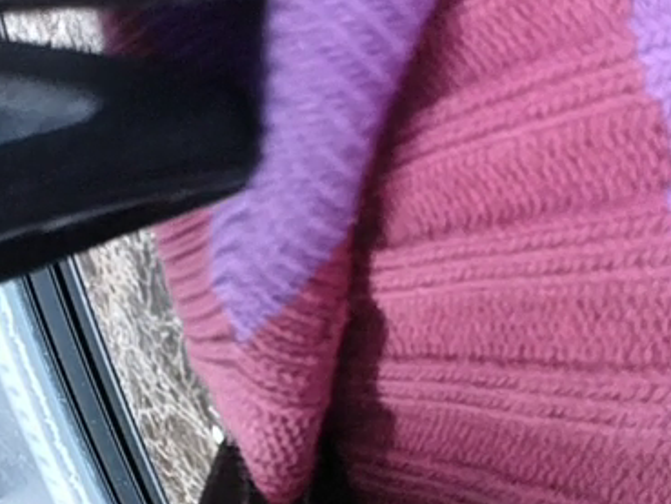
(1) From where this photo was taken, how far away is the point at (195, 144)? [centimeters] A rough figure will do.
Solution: 5
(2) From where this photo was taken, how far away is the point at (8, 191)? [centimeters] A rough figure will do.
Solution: 4
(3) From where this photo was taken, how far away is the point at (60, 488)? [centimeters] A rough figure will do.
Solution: 23
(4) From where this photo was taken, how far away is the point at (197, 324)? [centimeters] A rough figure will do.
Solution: 7
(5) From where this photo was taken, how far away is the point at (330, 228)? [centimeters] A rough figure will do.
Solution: 6
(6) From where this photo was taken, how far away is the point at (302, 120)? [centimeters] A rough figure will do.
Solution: 5
